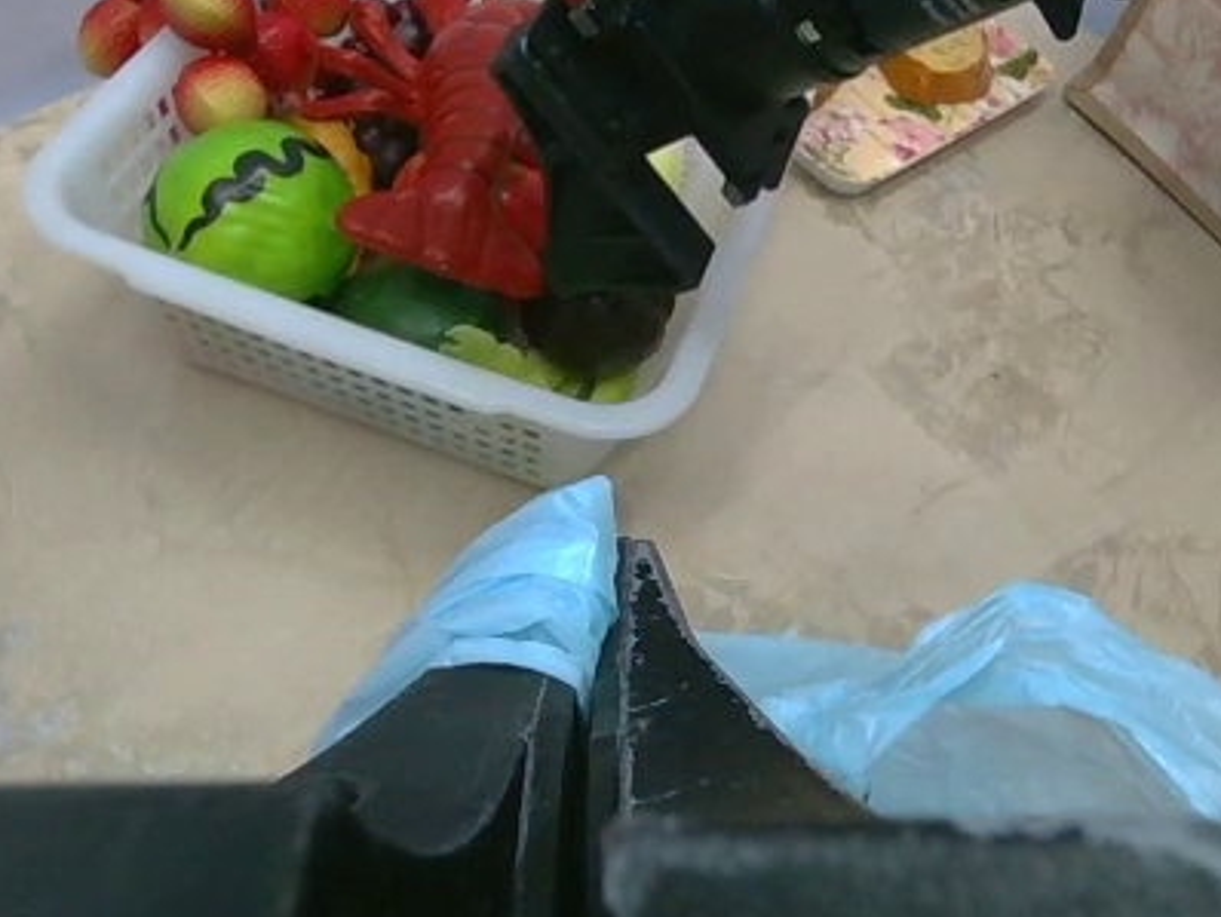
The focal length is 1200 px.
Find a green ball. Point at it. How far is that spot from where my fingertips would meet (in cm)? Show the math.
Where the fingertips would meet: pixel (603, 560), depth ~ 14.8 cm
Green ball: pixel (243, 200), depth ~ 43.7 cm
Ahead = object depth - fingertip depth = 43.7 - 14.8 = 28.9 cm
Right of the fingertips ~ -14.8 cm
Down from the fingertips ~ -8.4 cm
Total distance = sqrt(ahead**2 + right**2 + down**2) = sqrt(28.9**2 + (-14.8)**2 + (-8.4)**2) = 33.5 cm
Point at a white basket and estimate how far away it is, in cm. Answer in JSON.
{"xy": [572, 437], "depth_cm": 44.7}
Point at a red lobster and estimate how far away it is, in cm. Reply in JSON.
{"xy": [461, 213], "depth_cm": 44.7}
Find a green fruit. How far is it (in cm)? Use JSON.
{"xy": [394, 299], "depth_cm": 46.7}
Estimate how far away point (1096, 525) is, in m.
0.553
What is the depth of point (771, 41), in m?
0.355
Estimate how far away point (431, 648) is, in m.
0.104
